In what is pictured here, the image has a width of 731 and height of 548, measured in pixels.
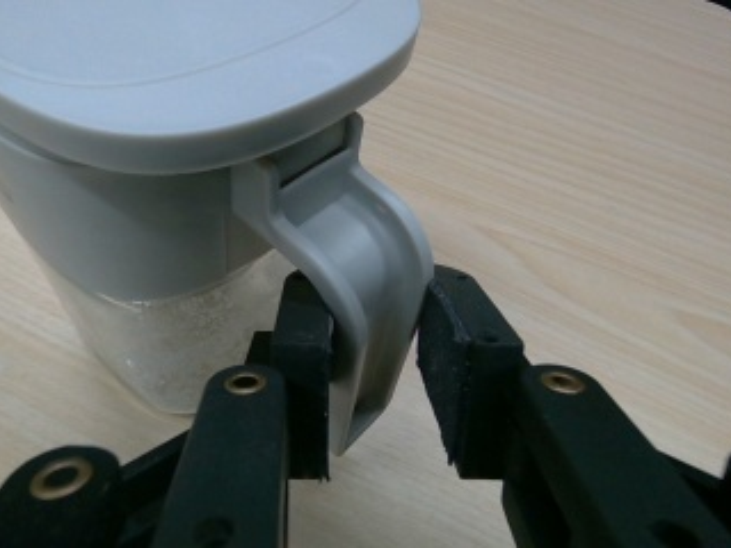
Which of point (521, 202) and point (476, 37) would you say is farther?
point (476, 37)

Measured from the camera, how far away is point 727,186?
10.61 inches

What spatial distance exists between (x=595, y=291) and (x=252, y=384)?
0.18m

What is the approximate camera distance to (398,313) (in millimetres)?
97

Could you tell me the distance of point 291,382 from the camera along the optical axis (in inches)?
2.95

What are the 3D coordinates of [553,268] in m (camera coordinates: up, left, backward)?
(0.002, -0.079, -0.214)

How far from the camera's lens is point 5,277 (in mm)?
166

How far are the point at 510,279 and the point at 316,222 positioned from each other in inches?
5.39

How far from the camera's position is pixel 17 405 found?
0.469 ft

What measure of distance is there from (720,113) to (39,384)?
1.250 feet

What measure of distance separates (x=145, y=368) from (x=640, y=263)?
20.6 cm

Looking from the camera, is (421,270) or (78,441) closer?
(421,270)

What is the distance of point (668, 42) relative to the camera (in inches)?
14.19

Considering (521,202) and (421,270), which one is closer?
(421,270)

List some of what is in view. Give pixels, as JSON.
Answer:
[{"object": "grey lid", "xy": [145, 69]}]

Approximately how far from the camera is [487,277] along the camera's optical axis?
0.672 feet

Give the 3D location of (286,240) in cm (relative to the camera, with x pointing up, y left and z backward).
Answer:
(0.5, 1.3, -8.0)

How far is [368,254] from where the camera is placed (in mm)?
91
